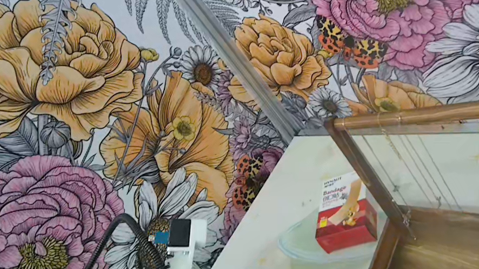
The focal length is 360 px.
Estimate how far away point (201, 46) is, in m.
0.95
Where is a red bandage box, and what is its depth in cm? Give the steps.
Pixel: (346, 221)
Endpoints: (333, 178), (351, 245)
Size in the image = √((351 − 333)² + (245 − 178)²) = 69 px
Real size ≈ 12.5 cm
Distance = focal length × real size / size in the image = 360 × 12.5 / 69 = 65.2 cm
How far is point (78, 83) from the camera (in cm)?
75.8
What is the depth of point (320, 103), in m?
0.96
